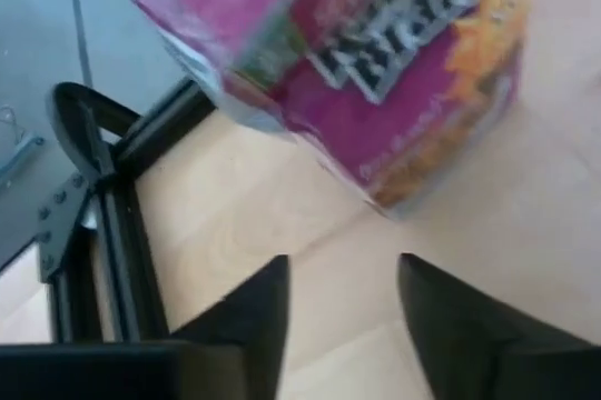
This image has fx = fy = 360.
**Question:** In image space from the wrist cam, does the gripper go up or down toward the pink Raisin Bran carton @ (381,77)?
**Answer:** Up, in its own frame.

